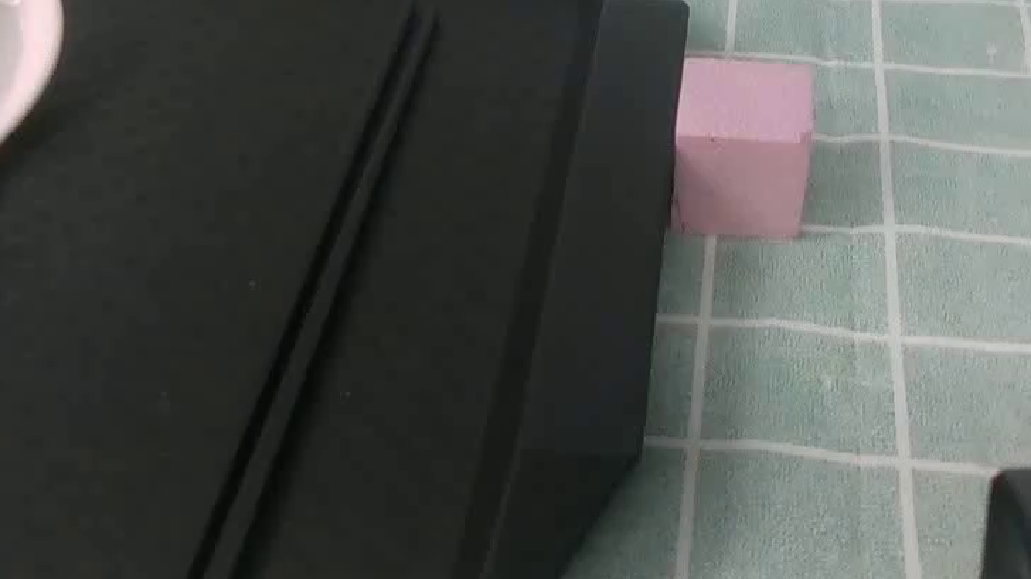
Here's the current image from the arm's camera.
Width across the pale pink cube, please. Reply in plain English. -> Close to 3.3cm.
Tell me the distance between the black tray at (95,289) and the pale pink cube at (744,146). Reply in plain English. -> Roughly 16.4cm.
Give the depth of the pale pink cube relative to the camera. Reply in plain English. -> About 31.2cm from the camera.
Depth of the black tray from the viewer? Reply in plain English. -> Depth: 31.9cm.
